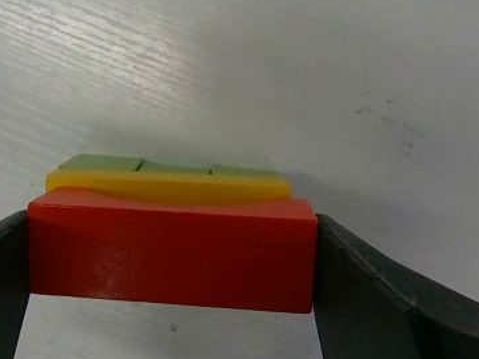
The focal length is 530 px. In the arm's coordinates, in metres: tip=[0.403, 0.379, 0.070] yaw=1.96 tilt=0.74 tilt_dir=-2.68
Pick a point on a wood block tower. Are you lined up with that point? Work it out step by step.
Wood block tower: pixel (171, 243)
Spot straight below the gripper: (170, 226)
Offset right in the picture ≈ 0.002 m
Offset up in the picture ≈ -0.001 m
Picture right, in the arm's axes = (cos(yaw), sin(yaw)) = (cos(1.96), sin(1.96)) = (-0.379, 0.925)
Picture up, in the arm's axes = (-sin(yaw), cos(yaw)) = (-0.925, -0.379)
Move = offset right * picture right + offset up * picture up = 0.002 * (-0.379, 0.925) + (-0.001) * (-0.925, -0.379) = (0.000, 0.002) m
Target = tip + move = (0.403, 0.379) + (0.000, 0.002) = (0.403, 0.381) m
Length of the move = sqrt(0.000^2 + 0.002^2) = 0.002 m
Lined up (within 0.02 m)? 0.002 < 0.02, so yes
